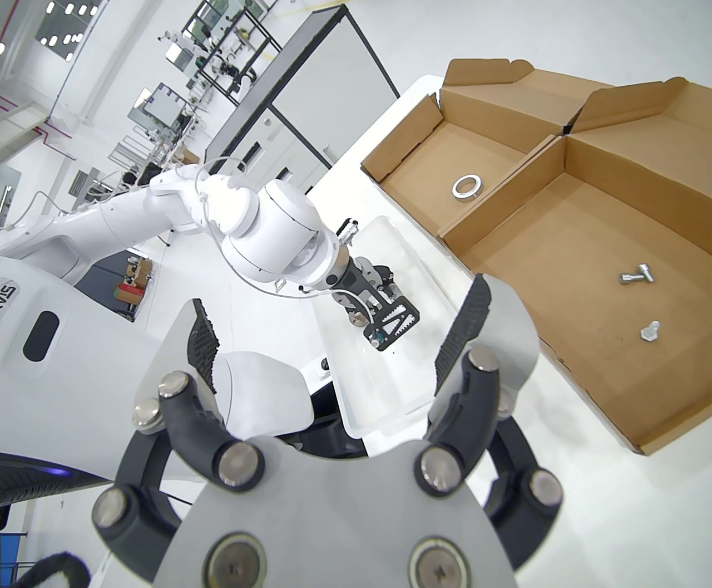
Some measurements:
In camera coordinates, the surface at (x=556, y=321) has a depth of 314 mm.
The camera is separated from the surface at (x=390, y=92) by 988 mm.
The estimated depth of the surface at (x=145, y=43) from the camera is 4521 mm.
In the depth comparison of the surface at (x=419, y=175) and the surface at (x=574, y=514), the closer one is the surface at (x=574, y=514).
Seen from the camera, the surface at (x=224, y=281) lies at a depth of 3160 mm.
The surface at (x=390, y=92) and the surface at (x=574, y=514) are 1226 mm apart.
